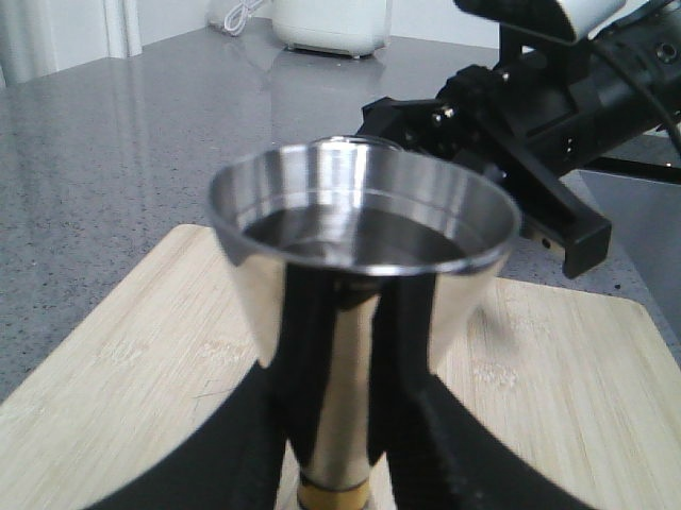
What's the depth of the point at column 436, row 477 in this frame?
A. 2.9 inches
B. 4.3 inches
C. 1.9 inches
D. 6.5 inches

A

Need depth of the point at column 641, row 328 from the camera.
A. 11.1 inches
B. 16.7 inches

A

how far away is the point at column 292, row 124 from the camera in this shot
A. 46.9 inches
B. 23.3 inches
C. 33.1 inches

B

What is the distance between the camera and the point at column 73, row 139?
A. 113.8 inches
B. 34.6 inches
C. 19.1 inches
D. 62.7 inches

C

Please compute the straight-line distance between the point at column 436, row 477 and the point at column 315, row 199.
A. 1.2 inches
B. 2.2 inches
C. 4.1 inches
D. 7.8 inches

B

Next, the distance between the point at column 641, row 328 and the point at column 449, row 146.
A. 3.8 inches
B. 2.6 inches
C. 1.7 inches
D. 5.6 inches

D

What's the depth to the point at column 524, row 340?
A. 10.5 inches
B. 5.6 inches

A

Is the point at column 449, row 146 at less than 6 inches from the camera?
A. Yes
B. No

B

